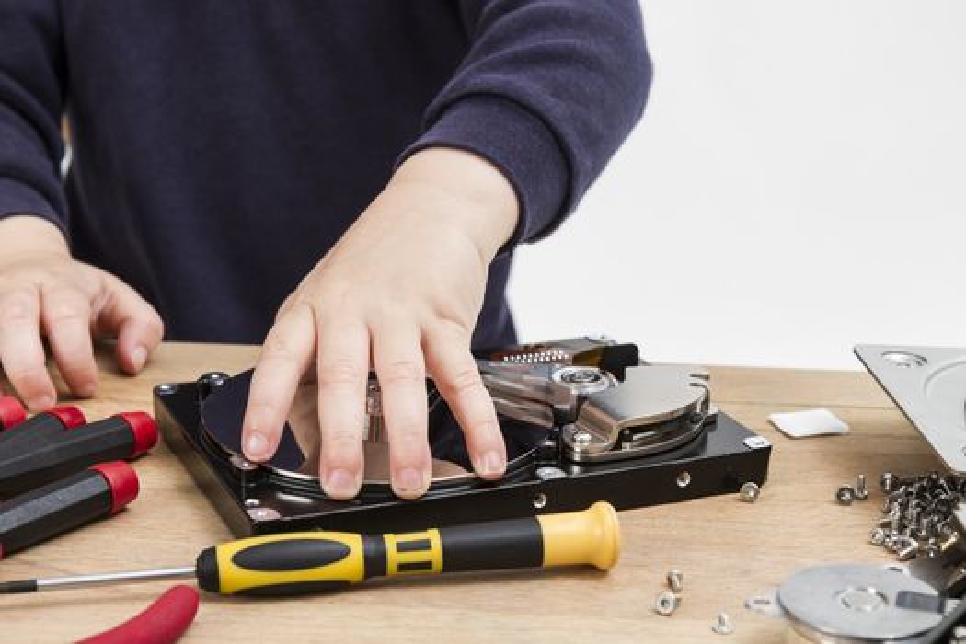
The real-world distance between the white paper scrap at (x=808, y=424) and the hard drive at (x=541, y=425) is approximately 8.9 cm.
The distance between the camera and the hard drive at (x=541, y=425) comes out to 52.6 cm.
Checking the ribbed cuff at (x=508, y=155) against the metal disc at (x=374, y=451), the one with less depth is the metal disc.
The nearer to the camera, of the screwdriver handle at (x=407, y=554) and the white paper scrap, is the screwdriver handle.
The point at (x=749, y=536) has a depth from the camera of 50.5 cm.
